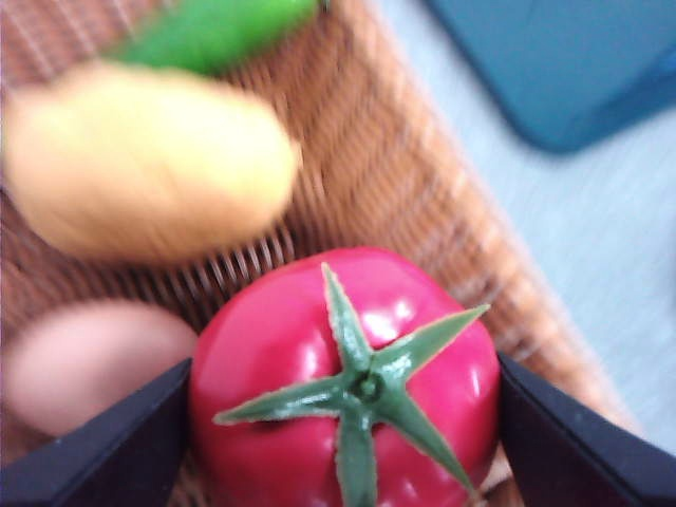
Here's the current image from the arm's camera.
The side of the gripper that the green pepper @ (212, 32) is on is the left.
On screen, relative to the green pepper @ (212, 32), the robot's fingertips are lower.
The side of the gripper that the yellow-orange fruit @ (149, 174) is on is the left.
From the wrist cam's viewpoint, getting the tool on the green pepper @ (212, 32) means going up.
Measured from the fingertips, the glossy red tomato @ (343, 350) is 0.017 m away.
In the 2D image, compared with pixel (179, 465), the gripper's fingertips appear higher.
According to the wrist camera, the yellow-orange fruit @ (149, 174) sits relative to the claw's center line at 0.042 m up.
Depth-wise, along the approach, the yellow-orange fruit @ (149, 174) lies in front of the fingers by 0.044 m.
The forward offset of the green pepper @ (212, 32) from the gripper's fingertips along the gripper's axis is 0.097 m.
